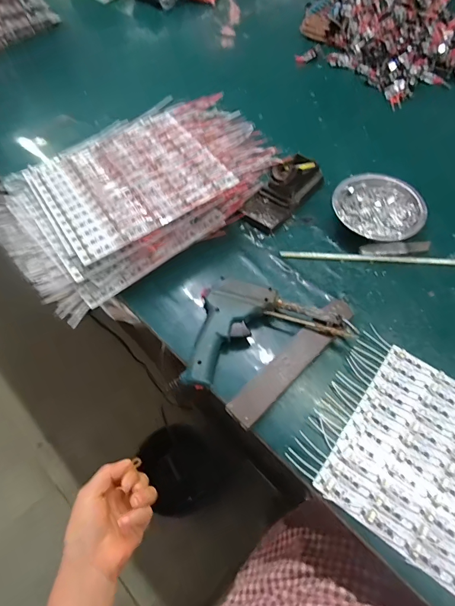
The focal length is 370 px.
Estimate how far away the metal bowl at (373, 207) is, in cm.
54.1
